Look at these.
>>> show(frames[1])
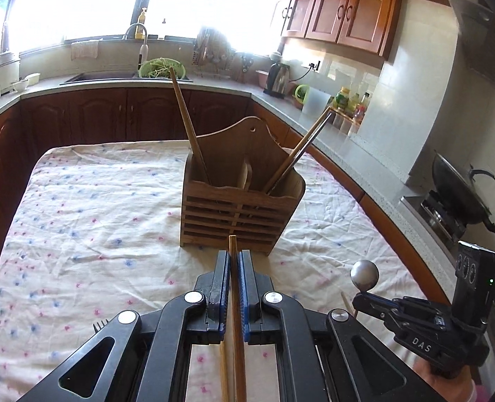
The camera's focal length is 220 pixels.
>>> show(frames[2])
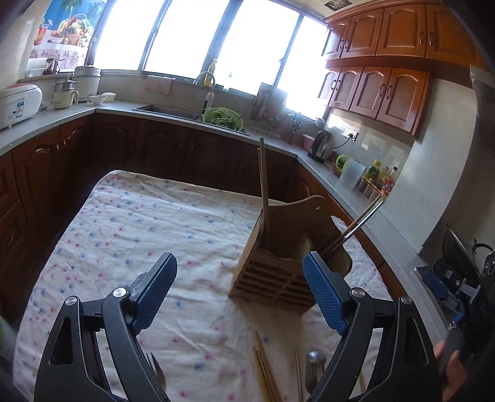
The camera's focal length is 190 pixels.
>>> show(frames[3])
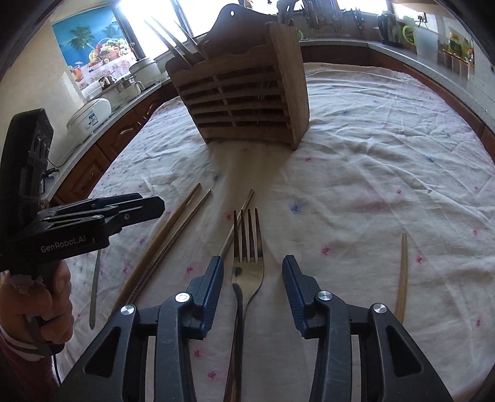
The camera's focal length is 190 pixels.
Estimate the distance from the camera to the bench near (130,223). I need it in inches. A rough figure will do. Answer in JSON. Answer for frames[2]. {"estimate_in": 13}
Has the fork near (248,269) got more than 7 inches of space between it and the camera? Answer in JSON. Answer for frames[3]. {"estimate": false}
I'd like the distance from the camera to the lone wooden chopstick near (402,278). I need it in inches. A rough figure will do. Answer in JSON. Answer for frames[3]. {"estimate_in": 4}
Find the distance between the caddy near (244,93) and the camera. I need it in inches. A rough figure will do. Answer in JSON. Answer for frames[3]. {"estimate_in": 7}
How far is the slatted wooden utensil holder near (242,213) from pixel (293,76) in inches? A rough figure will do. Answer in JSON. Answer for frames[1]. {"estimate_in": 70}
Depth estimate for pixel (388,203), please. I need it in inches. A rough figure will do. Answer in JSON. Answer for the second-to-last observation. {"estimate_in": 31}
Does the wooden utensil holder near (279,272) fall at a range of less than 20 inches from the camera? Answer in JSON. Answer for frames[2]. {"estimate": true}
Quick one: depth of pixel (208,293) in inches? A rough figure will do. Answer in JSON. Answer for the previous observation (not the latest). {"estimate_in": 11}
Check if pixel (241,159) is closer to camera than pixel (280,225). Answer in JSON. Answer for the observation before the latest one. {"estimate": false}
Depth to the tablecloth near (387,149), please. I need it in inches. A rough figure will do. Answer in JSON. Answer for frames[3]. {"estimate_in": 6}
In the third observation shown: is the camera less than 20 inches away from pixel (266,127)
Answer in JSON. {"estimate": true}
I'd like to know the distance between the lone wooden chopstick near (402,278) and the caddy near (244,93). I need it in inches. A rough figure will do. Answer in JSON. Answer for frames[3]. {"estimate_in": 8}
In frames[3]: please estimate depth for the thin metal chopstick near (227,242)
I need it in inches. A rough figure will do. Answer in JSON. {"estimate_in": 6}
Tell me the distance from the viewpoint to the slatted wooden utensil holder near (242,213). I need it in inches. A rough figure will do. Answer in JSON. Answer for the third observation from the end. {"estimate_in": 11}
